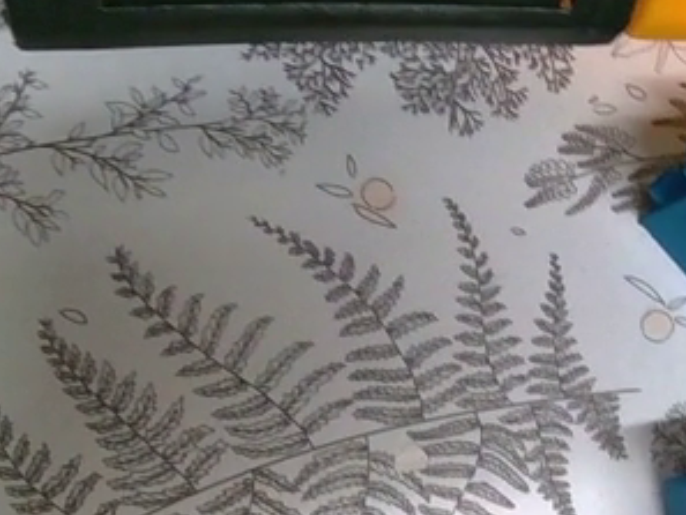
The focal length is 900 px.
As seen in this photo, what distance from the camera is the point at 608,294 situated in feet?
0.678

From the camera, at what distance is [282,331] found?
0.191 m

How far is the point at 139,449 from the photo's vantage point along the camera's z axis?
181 mm

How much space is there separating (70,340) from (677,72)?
157 mm

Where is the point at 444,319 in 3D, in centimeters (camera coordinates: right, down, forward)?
(2.3, 1.4, 19.8)

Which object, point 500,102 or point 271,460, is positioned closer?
point 271,460

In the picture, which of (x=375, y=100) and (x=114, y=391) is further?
(x=375, y=100)

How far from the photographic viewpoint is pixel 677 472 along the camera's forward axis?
20.2cm

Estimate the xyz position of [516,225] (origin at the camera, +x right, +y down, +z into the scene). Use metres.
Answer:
(0.040, -0.007, 0.206)

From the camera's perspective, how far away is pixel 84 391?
0.181 m

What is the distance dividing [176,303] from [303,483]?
0.045m

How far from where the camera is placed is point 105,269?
18.7cm

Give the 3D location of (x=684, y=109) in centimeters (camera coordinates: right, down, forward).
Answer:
(8.6, -3.7, 22.0)

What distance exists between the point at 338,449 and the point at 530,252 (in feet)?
0.205

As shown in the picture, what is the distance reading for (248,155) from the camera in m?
0.197

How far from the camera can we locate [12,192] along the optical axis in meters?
0.186

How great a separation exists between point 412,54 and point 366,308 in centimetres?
6.0

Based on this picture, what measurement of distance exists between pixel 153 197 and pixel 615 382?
0.110 meters

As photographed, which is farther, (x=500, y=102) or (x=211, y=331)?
(x=500, y=102)

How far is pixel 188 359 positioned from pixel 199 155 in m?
0.043

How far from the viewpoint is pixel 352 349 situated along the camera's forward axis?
0.633 feet
